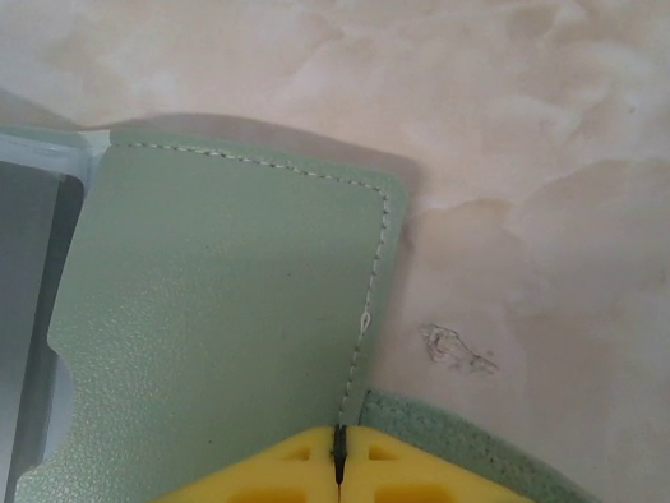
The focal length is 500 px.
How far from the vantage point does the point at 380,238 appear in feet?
0.32

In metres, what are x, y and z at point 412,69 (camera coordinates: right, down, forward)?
(0.016, -0.037, 0.103)

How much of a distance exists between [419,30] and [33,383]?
0.11 m

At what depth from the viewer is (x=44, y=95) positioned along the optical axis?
0.11 meters

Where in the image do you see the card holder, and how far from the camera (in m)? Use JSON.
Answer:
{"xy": [223, 323], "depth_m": 0.095}

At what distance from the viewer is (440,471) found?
7.1 cm

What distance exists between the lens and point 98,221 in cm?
9.8

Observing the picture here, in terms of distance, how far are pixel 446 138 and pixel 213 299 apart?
5.6 cm

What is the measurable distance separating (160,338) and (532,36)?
9.5 centimetres

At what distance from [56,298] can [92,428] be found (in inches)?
1.03

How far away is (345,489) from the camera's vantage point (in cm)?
6.7

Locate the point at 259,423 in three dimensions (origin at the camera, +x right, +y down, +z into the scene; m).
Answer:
(-0.014, 0.033, 0.094)

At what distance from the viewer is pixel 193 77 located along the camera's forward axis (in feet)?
0.35

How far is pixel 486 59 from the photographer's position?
10.2 centimetres

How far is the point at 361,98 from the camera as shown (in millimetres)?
103
